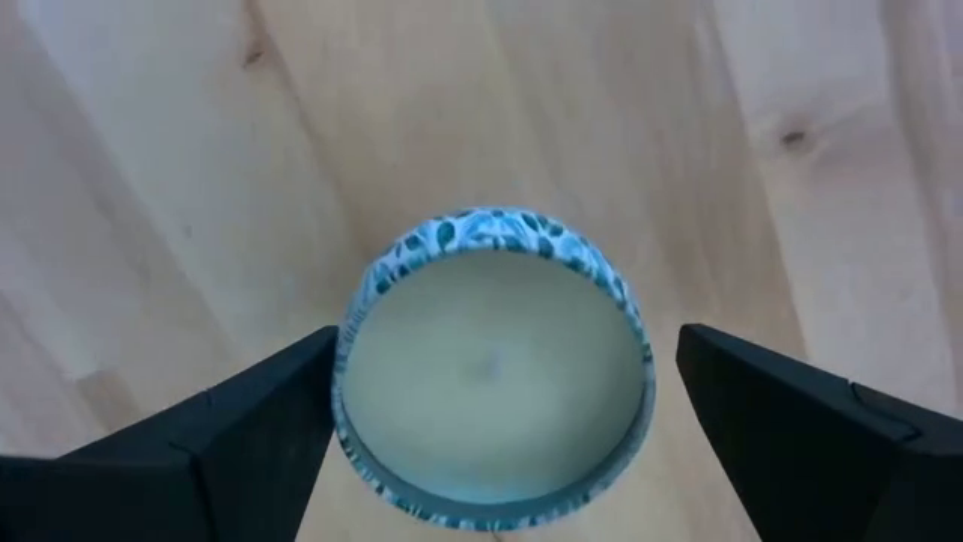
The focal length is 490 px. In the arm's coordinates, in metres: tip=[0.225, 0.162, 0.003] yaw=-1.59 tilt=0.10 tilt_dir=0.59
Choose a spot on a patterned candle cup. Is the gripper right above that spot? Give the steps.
Patterned candle cup: at (492, 393)
Where the gripper would land: (527, 354)
Offset right in the picture ≈ -0.007 m
Offset up in the picture ≈ -0.006 m
Picture right, in the arm's axes = (cos(yaw), sin(yaw)) = (cos(-1.59), sin(-1.59)) = (-0.019, -1.000)
Picture up, in the arm's axes = (-sin(yaw), cos(yaw)) = (1.000, -0.019)
Move = offset right * picture right + offset up * picture up = -0.007 * (-0.019, -1.000) + (-0.006) * (1.000, -0.019) = (-0.006, 0.007) m
Goal = tip + move = (0.225, 0.162) + (-0.006, 0.007) = (0.219, 0.169) m
Distance to move = sqrt((-0.006)^2 + 0.007^2) = 0.009 m
Lined up (within 0.02 m)? 0.009 < 0.02, so yes
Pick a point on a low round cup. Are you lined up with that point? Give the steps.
Low round cup: at (479, 228)
Where the gripper would land: (527, 354)
Offset right in the picture ≈ -0.010 m
Offset up in the picture ≈ 0.032 m
Picture right, in the arm's axes = (cos(yaw), sin(yaw)) = (cos(-1.59), sin(-1.59)) = (-0.019, -1.000)
Picture up, in the arm's axes = (-sin(yaw), cos(yaw)) = (1.000, -0.019)
Move = offset right * picture right + offset up * picture up = -0.010 * (-0.019, -1.000) + 0.032 * (1.000, -0.019) = (0.032, 0.009) m
Goal = tip + move = (0.225, 0.162) + (0.032, 0.009) = (0.257, 0.171) m
Distance to move = sqrt(0.032^2 + 0.009^2) = 0.033 m
Lined up (within 0.02 m)? 0.033 >= 0.02, so no
